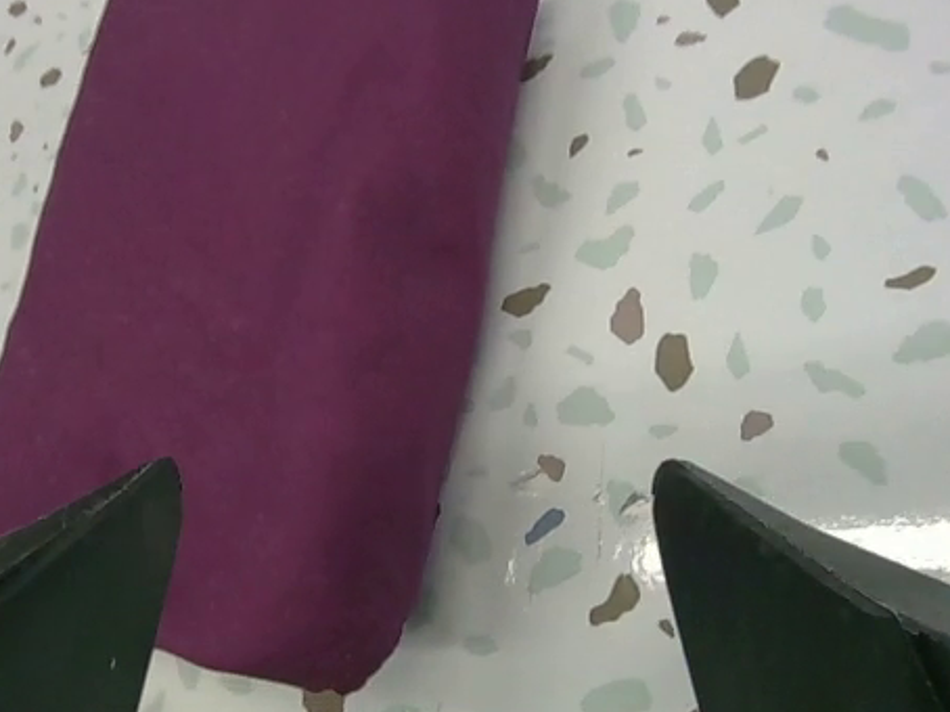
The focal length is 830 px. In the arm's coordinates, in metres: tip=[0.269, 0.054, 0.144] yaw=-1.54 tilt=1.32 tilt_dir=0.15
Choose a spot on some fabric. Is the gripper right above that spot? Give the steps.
Fabric: pixel (254, 294)
Where the gripper would land: (604, 592)
Gap right in the image ≈ -0.094 m
Gap up in the image ≈ 0.097 m
Image right, in the arm's axes = (cos(yaw), sin(yaw)) = (cos(-1.54), sin(-1.54)) = (0.031, -1.000)
Image up, in the arm's axes = (-sin(yaw), cos(yaw)) = (1.000, 0.031)
Move = gap right × image right + gap up × image up = -0.094 × (0.031, -1.000) + 0.097 × (1.000, 0.031) = (0.094, 0.097) m
Goal = tip + move = (0.269, 0.054) + (0.094, 0.097) = (0.363, 0.151) m
Length of the move = √(0.094² + 0.097²) = 0.135 m
Lined up (within 0.02 m)? 0.135 ≥ 0.02, so no
